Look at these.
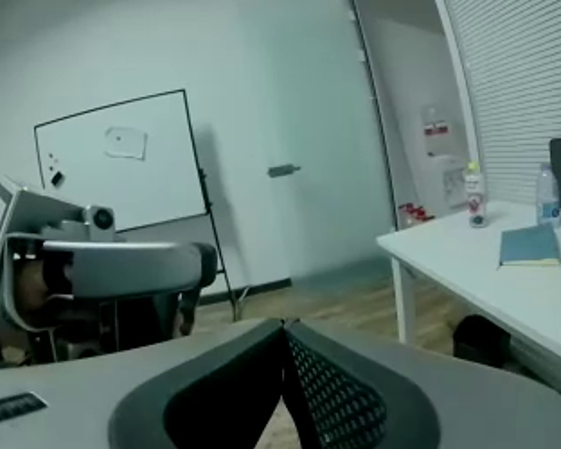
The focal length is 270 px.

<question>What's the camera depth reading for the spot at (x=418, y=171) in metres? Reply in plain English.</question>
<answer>The depth is 2.27 m.</answer>
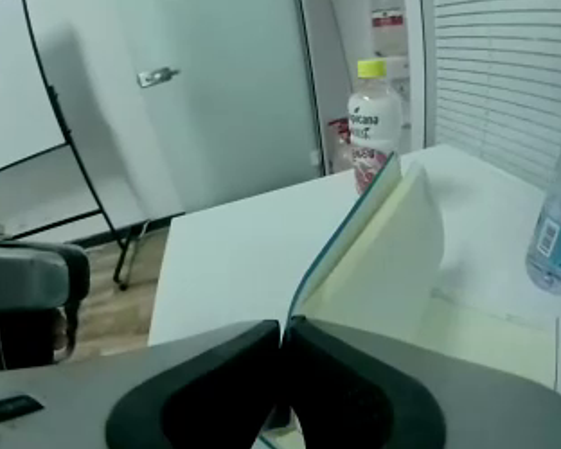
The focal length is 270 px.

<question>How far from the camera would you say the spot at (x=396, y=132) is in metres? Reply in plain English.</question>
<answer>The depth is 0.27 m.</answer>
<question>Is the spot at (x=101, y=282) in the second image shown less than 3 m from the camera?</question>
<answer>Yes</answer>
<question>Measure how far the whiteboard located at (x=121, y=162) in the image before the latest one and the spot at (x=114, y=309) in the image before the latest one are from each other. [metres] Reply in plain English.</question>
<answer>Around 1.86 m.</answer>
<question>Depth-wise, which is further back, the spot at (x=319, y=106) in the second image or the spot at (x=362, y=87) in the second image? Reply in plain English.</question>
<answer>Probably the spot at (x=319, y=106) in the second image.</answer>
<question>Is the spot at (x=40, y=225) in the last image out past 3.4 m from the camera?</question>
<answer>No</answer>
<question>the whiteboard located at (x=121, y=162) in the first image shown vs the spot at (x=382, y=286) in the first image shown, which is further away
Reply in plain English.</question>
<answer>The spot at (x=382, y=286) in the first image shown is further.</answer>
